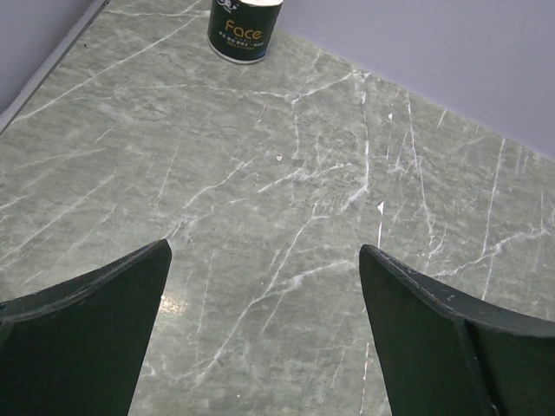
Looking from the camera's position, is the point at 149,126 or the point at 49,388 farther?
the point at 149,126

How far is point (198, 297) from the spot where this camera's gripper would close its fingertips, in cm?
26.9

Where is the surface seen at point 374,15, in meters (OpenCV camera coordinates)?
(0.166, -0.331, 0.571)

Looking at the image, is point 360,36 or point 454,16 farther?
point 360,36

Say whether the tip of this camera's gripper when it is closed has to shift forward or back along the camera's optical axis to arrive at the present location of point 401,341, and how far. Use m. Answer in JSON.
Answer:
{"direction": "back", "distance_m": 0.050}

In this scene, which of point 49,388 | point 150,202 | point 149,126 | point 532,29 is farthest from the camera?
point 532,29

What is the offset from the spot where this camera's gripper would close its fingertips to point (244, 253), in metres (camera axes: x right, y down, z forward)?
(-0.035, 0.037, 0.280)

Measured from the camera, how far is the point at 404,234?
20.56 inches

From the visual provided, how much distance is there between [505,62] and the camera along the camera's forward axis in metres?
0.587

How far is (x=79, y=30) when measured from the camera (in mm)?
489

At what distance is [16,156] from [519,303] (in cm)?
74.2

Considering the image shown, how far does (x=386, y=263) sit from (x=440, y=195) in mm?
527

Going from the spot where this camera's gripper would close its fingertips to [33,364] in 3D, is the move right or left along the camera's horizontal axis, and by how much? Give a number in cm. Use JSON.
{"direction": "left", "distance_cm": 4.4}

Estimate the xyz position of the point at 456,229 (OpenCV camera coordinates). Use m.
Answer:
(0.300, 0.032, 0.562)

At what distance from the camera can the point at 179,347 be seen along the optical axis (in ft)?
1.199

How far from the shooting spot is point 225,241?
428 millimetres

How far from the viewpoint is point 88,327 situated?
0.088m

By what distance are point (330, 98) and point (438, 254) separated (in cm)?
31.3

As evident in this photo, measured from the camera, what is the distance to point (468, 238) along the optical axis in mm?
563

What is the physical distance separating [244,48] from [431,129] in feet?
1.239

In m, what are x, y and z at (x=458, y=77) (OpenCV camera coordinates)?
(0.342, -0.250, 0.632)

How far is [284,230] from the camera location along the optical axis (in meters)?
0.460

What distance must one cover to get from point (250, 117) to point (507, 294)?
1.636 feet

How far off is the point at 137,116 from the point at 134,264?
396mm

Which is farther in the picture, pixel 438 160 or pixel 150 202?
pixel 438 160

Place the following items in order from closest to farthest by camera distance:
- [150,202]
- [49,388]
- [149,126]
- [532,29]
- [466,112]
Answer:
1. [49,388]
2. [150,202]
3. [149,126]
4. [532,29]
5. [466,112]

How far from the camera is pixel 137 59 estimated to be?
49.3cm
